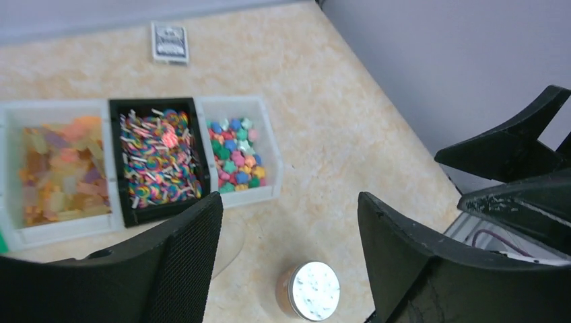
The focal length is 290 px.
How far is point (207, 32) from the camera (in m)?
0.641
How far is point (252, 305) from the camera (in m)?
0.452
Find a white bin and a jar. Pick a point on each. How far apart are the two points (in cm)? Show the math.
White bin: pixel (22, 114), depth: about 37.9 cm
Jar: pixel (308, 291), depth: about 42.3 cm
Gap across the image: about 45.4 cm
Depth gap = 42.3 - 37.9 = 4.4 cm
Distance = sqrt(gap across the image^2 + depth gap^2) = sqrt(45.4^2 + 4.4^2) = 45.6 cm
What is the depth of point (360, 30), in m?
0.829
